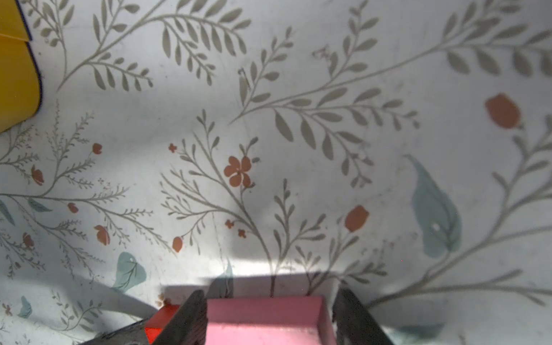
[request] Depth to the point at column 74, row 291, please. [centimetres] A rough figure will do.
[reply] Around 16 cm.
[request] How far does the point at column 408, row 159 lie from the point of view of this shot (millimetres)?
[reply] Around 77 mm.
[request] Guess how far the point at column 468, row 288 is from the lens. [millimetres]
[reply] Around 81 mm.
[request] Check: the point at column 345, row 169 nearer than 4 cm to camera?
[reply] No.
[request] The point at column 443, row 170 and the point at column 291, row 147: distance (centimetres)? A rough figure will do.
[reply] Around 5 cm.
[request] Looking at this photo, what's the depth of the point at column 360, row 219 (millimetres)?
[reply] Around 87 mm.
